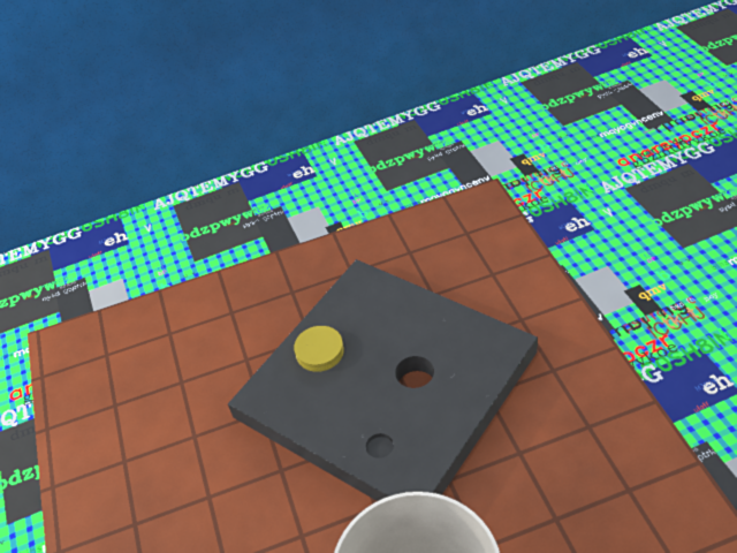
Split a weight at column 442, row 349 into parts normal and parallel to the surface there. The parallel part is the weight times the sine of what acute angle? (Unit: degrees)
0 degrees
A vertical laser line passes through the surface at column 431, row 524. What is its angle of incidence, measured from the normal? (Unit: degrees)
88 degrees
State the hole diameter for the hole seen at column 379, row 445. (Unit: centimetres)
2 centimetres
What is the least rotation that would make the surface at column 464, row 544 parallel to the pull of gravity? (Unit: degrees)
3 degrees
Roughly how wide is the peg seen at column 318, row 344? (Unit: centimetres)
3 centimetres
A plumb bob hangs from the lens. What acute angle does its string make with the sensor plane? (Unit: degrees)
47 degrees
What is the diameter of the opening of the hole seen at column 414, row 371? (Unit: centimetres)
3 centimetres
